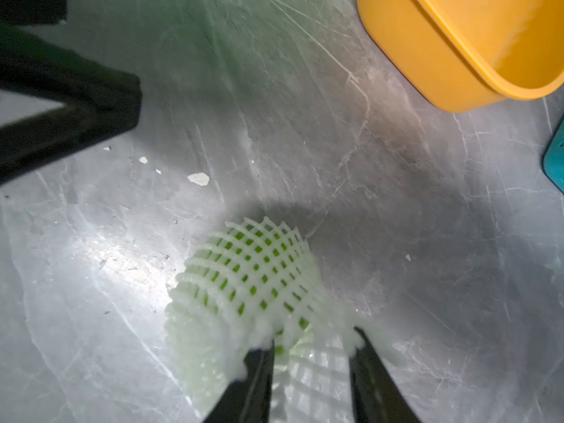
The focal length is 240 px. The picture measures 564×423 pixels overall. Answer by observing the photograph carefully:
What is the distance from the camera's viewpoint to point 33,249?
0.525 ft

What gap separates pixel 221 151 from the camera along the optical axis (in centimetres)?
17.2

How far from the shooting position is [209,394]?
137 millimetres

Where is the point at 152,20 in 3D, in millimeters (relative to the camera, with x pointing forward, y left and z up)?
(164, 85, 118)

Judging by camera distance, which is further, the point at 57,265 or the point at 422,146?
the point at 422,146

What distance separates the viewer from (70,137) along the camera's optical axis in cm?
6.9

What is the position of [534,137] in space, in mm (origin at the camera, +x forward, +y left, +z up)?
(209, -251, 69)

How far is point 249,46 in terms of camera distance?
17.2cm

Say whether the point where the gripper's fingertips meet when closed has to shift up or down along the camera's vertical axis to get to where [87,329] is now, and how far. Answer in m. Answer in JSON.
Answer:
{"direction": "down", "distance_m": 0.021}

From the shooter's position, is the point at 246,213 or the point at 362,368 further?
the point at 246,213

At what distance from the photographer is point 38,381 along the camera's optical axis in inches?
6.43

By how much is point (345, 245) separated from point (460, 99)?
132 mm

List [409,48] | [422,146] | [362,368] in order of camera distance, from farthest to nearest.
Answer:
[422,146] > [409,48] > [362,368]

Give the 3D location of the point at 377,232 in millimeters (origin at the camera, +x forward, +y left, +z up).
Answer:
(190, -80, -16)

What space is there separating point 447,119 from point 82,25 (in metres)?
0.276

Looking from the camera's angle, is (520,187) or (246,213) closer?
(246,213)

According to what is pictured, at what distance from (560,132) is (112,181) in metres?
0.383

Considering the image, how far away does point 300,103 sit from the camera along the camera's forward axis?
0.178 meters

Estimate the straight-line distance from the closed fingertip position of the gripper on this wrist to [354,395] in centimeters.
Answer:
2.9

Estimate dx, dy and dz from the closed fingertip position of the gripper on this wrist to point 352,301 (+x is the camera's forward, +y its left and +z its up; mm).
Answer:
(94, -48, -20)

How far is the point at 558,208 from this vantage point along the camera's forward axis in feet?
0.708

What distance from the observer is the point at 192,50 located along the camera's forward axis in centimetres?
16.8

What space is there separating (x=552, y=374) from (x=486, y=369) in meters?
0.090

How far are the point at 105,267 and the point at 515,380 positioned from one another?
36.9 centimetres

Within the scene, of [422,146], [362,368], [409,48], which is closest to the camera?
[362,368]

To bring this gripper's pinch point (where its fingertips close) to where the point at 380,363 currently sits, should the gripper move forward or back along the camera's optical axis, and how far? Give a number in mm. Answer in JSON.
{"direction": "back", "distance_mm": 24}

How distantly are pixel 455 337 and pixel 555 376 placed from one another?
14.0 centimetres
